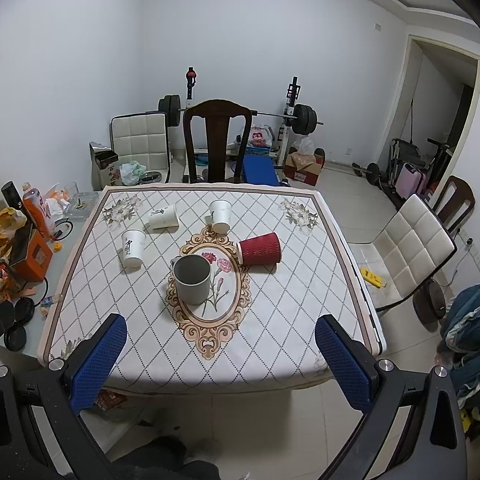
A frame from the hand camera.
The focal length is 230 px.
width (the red paper cup seen at (259, 250))	74 millimetres.
camera depth of the grey mug seen at (192, 270)	532 millimetres.
real length of the red paper cup seen at (259, 250)	114 millimetres.
the plastic bag seen at (132, 170) camera depth	1345 millimetres.
depth at the red paper cup seen at (259, 250)	587 millimetres.
